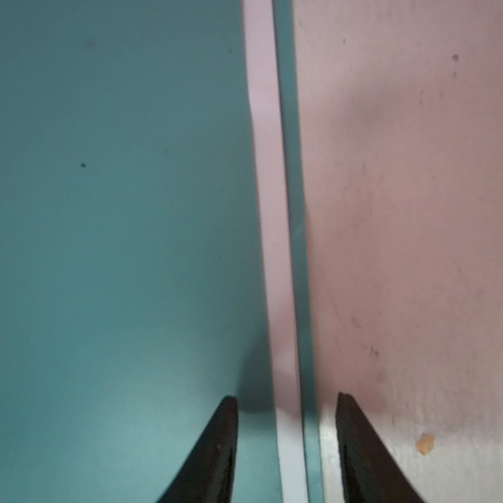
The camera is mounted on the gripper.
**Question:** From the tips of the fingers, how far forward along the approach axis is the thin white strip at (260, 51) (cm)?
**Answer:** 5.1 cm ahead.

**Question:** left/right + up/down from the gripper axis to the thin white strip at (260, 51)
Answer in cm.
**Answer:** It's 0.6 cm to the left and 10.1 cm up in the gripper's frame.

